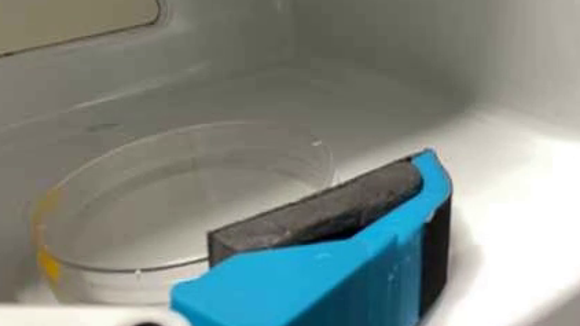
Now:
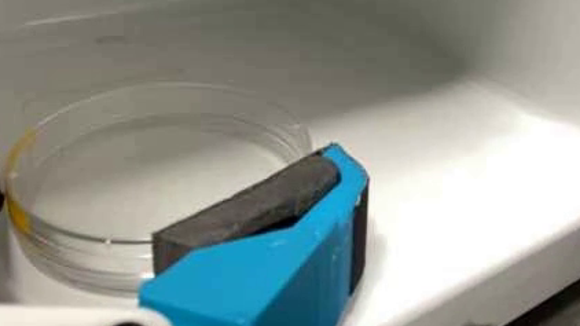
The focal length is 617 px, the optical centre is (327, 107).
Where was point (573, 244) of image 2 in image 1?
out of view
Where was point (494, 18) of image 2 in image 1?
[490, 40]
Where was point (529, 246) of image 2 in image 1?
[558, 301]
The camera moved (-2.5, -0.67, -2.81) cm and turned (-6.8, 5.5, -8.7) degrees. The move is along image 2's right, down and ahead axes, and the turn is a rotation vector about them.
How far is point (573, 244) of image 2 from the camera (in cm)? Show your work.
In image 1: out of view, so can't triangulate
Depth ≈ 18.8 cm
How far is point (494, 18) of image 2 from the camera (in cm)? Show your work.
In image 1: (490, 40)
Lens distortion: small
With the camera's turn undone = (490, 40) rotated by (6.8, -5.5, 8.7) degrees = (444, -12)
Disparity in x = 444 - 494 = -50 px
Pixels from centre = 444 - 327 = 117 px
Depth = (focal length · move right - pixels from centre · move ahead) / disparity = (617 · (-2.5) - 117 · (-2.81)) / (-50) = (-1542.5 - (-328.77)) / (-50) = -1213.73 / (-50) = 24.3 cm
